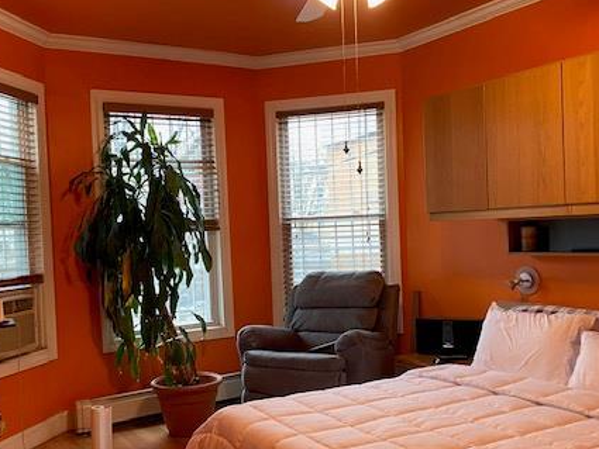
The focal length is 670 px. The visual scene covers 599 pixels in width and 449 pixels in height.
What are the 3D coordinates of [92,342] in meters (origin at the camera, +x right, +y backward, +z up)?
(-1.47, -4.70, -0.84)

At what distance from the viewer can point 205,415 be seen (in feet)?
14.9

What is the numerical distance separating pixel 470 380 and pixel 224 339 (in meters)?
2.37

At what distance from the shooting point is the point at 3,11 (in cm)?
409

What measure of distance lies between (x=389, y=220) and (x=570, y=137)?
1.81 meters

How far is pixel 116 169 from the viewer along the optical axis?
4585 millimetres

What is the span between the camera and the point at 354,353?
4.39 metres

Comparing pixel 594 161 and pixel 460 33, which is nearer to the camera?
pixel 594 161

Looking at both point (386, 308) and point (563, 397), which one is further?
point (386, 308)

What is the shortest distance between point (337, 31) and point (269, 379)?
2.50 metres

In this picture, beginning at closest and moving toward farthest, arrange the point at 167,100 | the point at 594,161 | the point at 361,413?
the point at 361,413, the point at 594,161, the point at 167,100

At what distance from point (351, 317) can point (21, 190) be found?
94.4 inches

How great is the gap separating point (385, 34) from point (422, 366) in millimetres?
2404

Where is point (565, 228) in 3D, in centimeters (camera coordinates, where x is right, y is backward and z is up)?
(156, -401, -3)

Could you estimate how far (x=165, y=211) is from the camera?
4.49 m

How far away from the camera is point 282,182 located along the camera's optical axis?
214 inches

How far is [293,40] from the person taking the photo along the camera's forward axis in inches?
196

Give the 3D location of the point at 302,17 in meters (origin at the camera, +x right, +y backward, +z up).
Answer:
(0.01, -3.21, 0.98)

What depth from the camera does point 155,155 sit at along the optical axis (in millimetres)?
4569

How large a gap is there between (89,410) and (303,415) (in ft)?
7.18

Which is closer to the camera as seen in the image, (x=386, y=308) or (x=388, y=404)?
(x=388, y=404)

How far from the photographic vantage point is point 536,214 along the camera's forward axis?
3808mm

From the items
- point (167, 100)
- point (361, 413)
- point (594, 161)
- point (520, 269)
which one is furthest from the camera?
point (167, 100)
